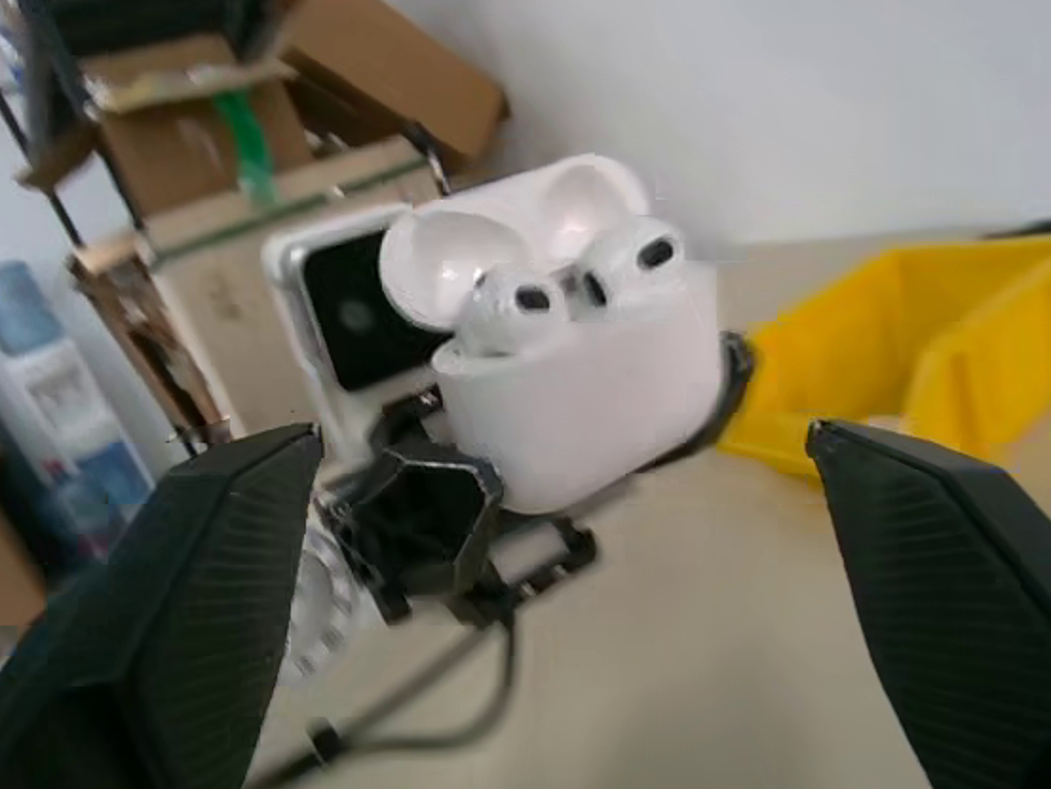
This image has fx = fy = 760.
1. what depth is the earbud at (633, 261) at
143 millimeters or so.
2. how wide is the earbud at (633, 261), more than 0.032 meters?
nope
